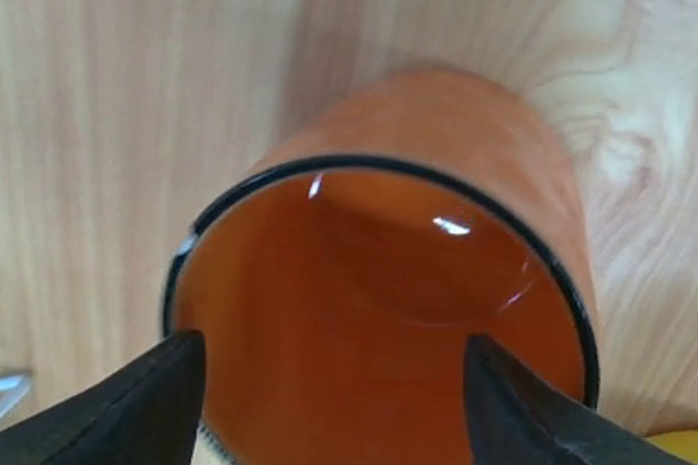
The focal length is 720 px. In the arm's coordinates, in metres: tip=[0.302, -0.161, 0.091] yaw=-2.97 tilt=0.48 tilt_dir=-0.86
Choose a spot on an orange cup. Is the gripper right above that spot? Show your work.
Orange cup: pixel (414, 225)
Where the gripper would land: (400, 224)
Offset right in the image ~ 0.003 m
Offset up in the image ~ -0.001 m
Image right, in the arm's axes = (cos(yaw), sin(yaw)) = (cos(-2.97), sin(-2.97)) = (-0.985, -0.171)
Image up, in the arm's axes = (-sin(yaw), cos(yaw)) = (0.171, -0.985)
Move = offset right * image right + offset up * image up = 0.003 * (-0.985, -0.171) + (-0.001) * (0.171, -0.985) = (-0.003, 0.000) m
Target = tip + move = (0.302, -0.161) + (-0.003, 0.000) = (0.299, -0.161) m
Length of the move = sqrt((-0.003)**2 + 0.000**2) = 0.003 m
Lined up (within 0.02 m)? 0.003 < 0.02, so yes
